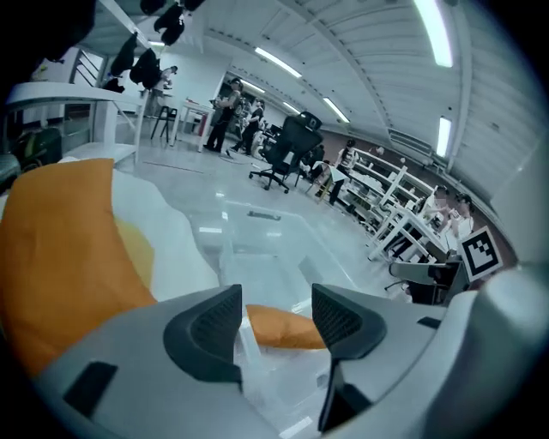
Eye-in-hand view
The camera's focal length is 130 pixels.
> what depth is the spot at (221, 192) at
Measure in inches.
45.0 inches
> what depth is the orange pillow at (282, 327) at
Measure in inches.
12.6 inches
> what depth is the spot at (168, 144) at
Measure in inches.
64.2 inches
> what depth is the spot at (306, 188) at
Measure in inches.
124.1 inches
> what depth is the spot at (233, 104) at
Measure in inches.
73.5 inches
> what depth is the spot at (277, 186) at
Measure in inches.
83.2 inches
